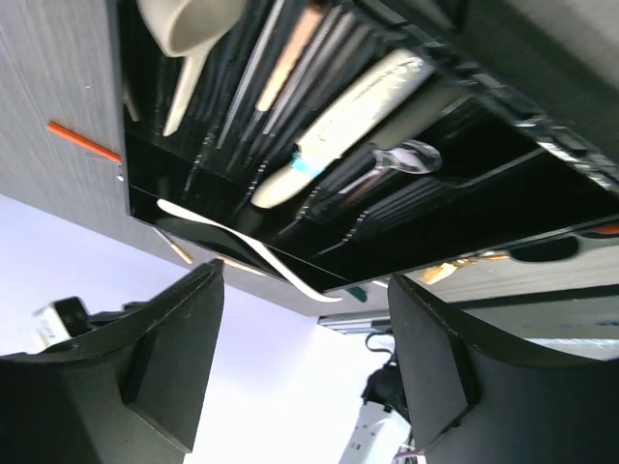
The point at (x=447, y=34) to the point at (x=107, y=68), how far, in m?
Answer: 0.236 m
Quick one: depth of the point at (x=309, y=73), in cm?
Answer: 19.5 cm
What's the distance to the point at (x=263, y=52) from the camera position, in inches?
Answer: 7.5 in
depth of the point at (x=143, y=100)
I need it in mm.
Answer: 248 mm
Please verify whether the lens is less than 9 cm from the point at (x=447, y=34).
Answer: no
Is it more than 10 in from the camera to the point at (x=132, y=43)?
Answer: no
